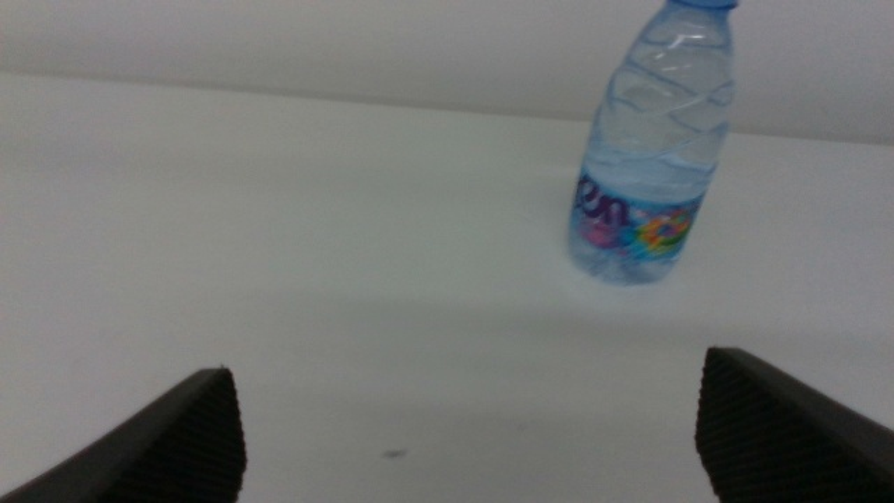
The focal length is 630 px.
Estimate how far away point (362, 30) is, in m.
0.542
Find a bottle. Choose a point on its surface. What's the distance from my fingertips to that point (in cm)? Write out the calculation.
Where the fingertips would meet: at (475, 425), depth ~ 11.9 cm
Bottle: at (660, 123), depth ~ 29.4 cm
Ahead = object depth - fingertip depth = 29.4 - 11.9 = 17.5 cm
Right of the fingertips ~ 9.6 cm
Down from the fingertips ~ -9.3 cm
Total distance = sqrt(ahead**2 + right**2 + down**2) = sqrt(17.5**2 + 9.6**2 + (-9.3)**2) = 22.0 cm
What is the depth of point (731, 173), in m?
0.473
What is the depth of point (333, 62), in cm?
55.9
